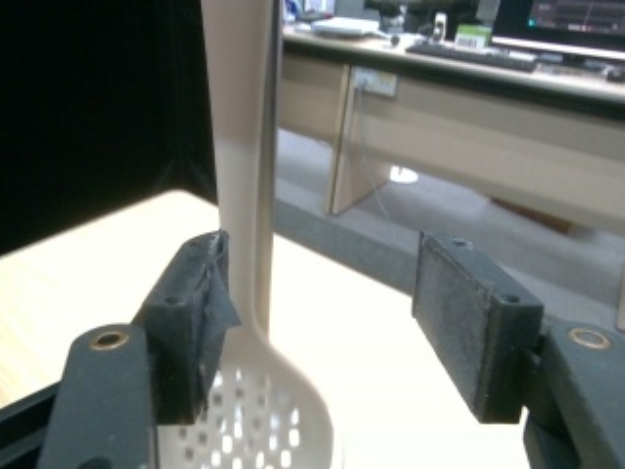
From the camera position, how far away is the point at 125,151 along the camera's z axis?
142.3cm

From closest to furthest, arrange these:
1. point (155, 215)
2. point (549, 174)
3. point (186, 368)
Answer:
1. point (186, 368)
2. point (155, 215)
3. point (549, 174)

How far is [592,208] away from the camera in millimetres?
1442

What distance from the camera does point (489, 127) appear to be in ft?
4.883

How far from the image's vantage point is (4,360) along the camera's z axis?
1.264 feet

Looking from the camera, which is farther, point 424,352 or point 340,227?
point 340,227

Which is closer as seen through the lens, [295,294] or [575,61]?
[295,294]

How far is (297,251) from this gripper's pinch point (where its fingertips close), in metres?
0.469

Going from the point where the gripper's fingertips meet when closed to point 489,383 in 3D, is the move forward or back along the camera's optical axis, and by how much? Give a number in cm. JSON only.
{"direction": "back", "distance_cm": 3.7}

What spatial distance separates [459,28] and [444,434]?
1865mm

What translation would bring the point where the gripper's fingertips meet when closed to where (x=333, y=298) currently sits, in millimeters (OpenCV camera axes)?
(22, 69, 398)

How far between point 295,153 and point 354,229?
0.817 meters

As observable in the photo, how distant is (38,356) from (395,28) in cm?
202.4

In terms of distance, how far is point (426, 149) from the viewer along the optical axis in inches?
64.32

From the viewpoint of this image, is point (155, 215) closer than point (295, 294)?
No

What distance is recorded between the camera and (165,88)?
1.400 meters

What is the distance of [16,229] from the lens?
4.039ft

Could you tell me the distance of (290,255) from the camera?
1.883 feet

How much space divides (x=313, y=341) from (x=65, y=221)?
1231mm

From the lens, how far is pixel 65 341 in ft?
1.350

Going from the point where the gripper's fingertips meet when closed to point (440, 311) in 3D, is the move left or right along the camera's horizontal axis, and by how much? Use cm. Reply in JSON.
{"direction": "right", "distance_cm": 2.6}

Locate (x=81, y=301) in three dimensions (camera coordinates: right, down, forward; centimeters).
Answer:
(-26.1, 7.6, 46.0)

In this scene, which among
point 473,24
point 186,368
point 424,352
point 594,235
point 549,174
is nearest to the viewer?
point 186,368

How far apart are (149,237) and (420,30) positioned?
5.884 ft

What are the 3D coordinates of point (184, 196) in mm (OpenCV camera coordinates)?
(-210, -62, 684)

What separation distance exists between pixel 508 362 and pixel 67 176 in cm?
147.7

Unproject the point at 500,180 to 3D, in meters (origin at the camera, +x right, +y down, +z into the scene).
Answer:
(0.665, -0.191, 1.547)
